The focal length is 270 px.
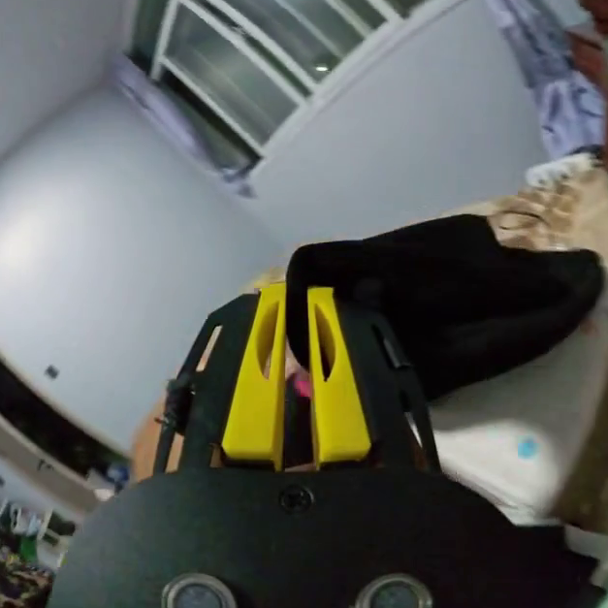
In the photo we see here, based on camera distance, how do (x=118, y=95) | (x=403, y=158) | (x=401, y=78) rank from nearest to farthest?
(x=401, y=78) < (x=403, y=158) < (x=118, y=95)

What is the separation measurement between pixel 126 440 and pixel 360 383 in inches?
132.62

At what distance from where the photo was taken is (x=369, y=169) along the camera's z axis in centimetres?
175.9

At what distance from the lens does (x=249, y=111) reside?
197.5cm

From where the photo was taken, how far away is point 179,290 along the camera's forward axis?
267.4 centimetres

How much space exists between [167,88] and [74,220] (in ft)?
5.47

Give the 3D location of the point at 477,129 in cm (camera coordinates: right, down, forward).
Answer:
(96.2, -95.3, 111.7)

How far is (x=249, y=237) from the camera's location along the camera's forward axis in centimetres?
303.3

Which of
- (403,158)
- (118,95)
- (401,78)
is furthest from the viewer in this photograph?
(118,95)

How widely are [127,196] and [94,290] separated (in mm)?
1021

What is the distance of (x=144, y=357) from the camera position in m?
2.51

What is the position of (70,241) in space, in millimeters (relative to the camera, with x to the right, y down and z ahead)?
(-2343, -601, 2057)

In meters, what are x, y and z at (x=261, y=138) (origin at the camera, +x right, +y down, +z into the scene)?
(-0.388, -1.495, 2.153)

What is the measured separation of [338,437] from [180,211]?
10.040 ft

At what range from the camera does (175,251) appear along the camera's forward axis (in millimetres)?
2624

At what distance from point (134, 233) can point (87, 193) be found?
0.69 metres

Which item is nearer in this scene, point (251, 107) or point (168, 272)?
point (251, 107)

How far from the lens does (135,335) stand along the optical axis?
245.3cm

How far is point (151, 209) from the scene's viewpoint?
246.6 centimetres

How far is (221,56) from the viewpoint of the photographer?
5.260 feet

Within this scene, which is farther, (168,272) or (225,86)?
(168,272)

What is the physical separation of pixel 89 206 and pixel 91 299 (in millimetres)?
951

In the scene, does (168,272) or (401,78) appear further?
(168,272)
